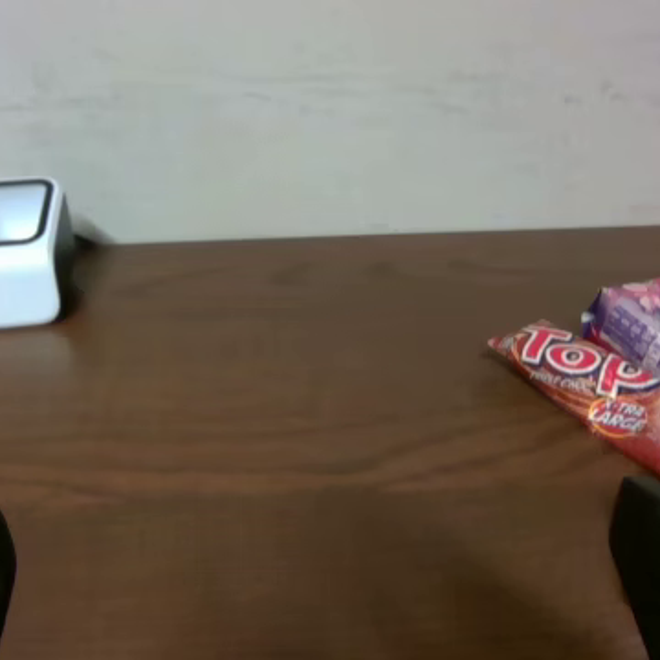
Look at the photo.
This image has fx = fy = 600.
Q: What's the approach-axis offset to the red bar from the fingertips?
[1] 0.220 meters
[2] 0.453 meters
A: 1
Q: How far forward is the scanner, measured from the fingertips along where the gripper points?
[1] 1.642 meters
[2] 0.767 meters
[3] 0.359 meters
[4] 3.515 meters
A: 3
Q: Should you shift left or right to be lined up with the red bar?
[1] left
[2] right
A: 2
Q: Say whether the arm needs to shift left or right to align with the scanner.
[1] right
[2] left
A: 2
